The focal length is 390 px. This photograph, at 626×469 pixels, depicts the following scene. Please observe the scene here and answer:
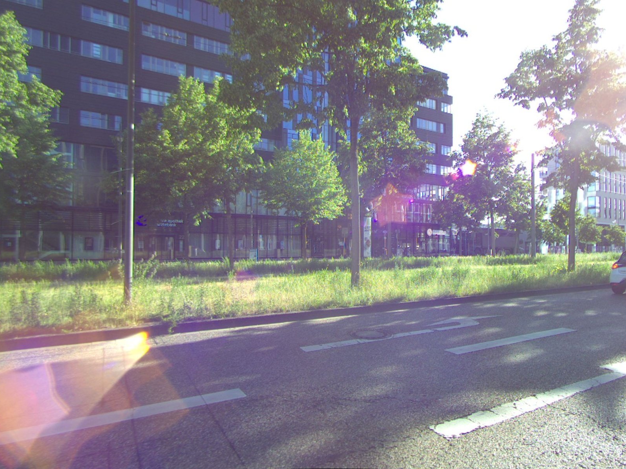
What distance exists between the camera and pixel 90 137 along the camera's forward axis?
38.8 m

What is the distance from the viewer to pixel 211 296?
819cm

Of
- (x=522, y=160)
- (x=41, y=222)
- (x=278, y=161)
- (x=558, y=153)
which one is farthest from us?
(x=41, y=222)

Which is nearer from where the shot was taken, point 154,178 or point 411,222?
point 154,178

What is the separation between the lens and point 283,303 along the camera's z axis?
26.6ft

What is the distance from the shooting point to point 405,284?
9223mm

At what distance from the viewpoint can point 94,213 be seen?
1539 inches

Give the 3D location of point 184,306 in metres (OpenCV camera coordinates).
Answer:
(-2.43, 1.32, 7.47)

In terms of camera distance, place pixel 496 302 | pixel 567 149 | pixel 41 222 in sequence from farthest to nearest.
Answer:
pixel 41 222
pixel 567 149
pixel 496 302

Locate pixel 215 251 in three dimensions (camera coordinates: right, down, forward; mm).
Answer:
(-10965, 1845, 44525)

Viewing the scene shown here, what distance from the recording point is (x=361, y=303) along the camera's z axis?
27.4 ft

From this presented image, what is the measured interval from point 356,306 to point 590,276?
1042 centimetres

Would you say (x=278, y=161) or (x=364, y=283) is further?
(x=278, y=161)

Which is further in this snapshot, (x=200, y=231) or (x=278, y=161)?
(x=200, y=231)

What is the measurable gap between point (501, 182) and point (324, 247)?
2875 centimetres

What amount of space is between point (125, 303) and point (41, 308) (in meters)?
1.22

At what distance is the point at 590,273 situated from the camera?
43.6 feet

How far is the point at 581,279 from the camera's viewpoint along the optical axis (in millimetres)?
12648

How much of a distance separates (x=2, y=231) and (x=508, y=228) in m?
55.5

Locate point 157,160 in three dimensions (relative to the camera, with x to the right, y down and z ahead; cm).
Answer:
(-1038, -476, 2662)

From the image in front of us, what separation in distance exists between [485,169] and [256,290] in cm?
2349

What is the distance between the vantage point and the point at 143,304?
24.7 feet

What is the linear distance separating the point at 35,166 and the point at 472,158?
95.7 ft
